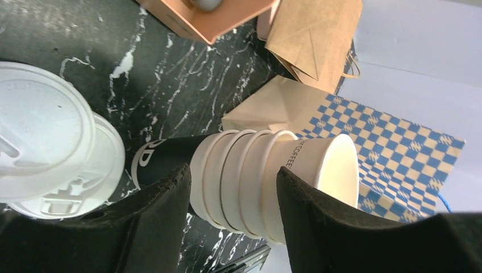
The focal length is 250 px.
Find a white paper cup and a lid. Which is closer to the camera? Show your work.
White paper cup: pixel (320, 159), depth ≈ 14.0 cm
Lid: pixel (47, 125), depth ≈ 16.0 cm
Compare the depths: 14.0 < 16.0
Closer to the camera: white paper cup
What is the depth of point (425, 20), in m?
0.545
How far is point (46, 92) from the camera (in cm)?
15.8
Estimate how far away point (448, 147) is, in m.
0.290
